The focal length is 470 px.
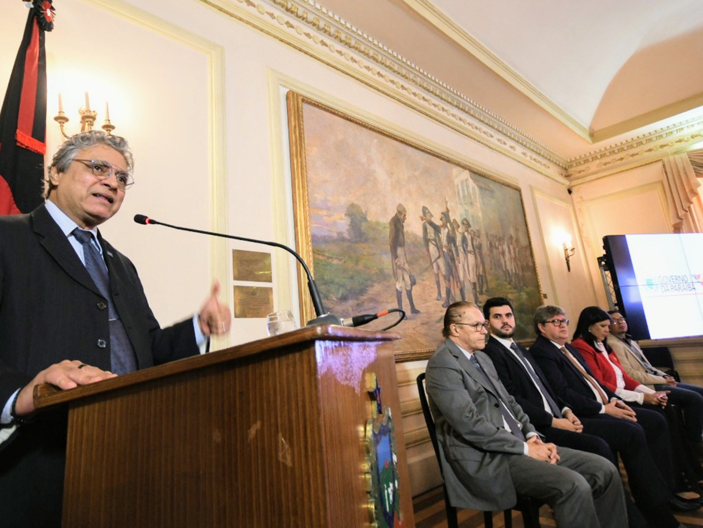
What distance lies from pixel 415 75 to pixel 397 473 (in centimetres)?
472

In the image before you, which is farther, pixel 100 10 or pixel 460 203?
pixel 460 203

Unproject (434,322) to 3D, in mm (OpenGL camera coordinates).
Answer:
(746, -534, -4310)

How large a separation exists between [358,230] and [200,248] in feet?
4.63

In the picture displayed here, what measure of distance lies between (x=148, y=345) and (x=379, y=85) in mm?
3923

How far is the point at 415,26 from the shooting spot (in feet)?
14.5

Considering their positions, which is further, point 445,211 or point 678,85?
point 678,85

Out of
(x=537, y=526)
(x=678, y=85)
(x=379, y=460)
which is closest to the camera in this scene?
(x=379, y=460)

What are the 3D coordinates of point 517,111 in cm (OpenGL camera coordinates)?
(214, 198, -620)

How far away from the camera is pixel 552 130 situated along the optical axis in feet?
22.4

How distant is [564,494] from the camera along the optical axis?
2.04 m

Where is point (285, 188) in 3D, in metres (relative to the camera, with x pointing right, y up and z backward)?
(-0.48, 0.55, -3.36)

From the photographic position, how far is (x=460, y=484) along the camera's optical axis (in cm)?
231

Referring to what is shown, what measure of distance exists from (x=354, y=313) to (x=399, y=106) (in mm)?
2397

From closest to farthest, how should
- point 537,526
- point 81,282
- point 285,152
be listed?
point 81,282 → point 537,526 → point 285,152

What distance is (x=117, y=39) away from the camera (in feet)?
8.76

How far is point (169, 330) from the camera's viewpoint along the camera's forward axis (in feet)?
4.57

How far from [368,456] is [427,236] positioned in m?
3.86

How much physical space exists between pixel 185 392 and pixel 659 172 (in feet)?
27.4

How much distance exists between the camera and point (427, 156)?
4872 mm

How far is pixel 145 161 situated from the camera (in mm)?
2609

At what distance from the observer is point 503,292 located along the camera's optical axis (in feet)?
17.8

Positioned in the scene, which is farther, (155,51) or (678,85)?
(678,85)
